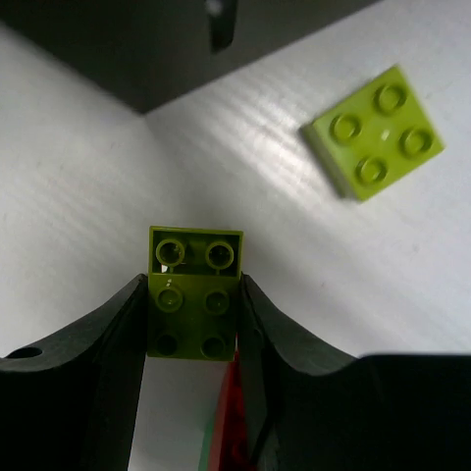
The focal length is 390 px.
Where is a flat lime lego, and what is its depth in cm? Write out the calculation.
Pixel: (376, 132)
Edges: (346, 96), (399, 179)
Size in pixels = sqrt((399 - 346)**2 + (179 - 96)**2) = 98 px
Actual size ~ 3.2 cm
Distance from the camera = focal length * actual size / size in pixels = 390 * 3.2 / 98 = 12.7 cm
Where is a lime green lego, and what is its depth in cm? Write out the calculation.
Pixel: (195, 290)
Edges: (189, 358), (196, 229)
Size in pixels = sqrt((196 - 189)**2 + (358 - 229)**2) = 129 px
Actual size ~ 4.4 cm
Distance from the camera = focal length * actual size / size in pixels = 390 * 4.4 / 129 = 13.3 cm
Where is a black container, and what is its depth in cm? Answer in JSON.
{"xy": [132, 44], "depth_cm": 7.3}
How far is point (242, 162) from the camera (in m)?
0.143
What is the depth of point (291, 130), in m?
0.140
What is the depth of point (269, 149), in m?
0.142
